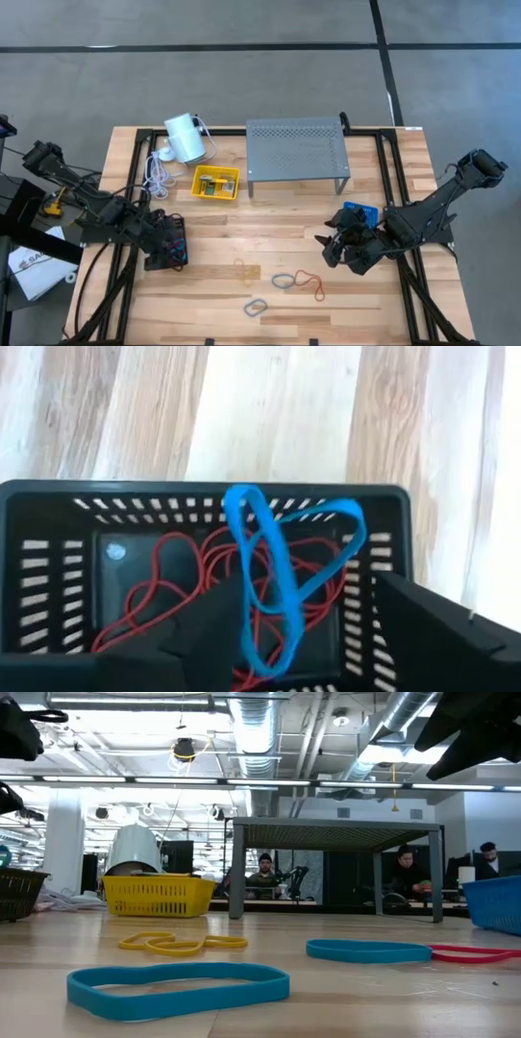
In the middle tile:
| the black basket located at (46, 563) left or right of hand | left |
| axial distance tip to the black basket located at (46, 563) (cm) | 2.1 |
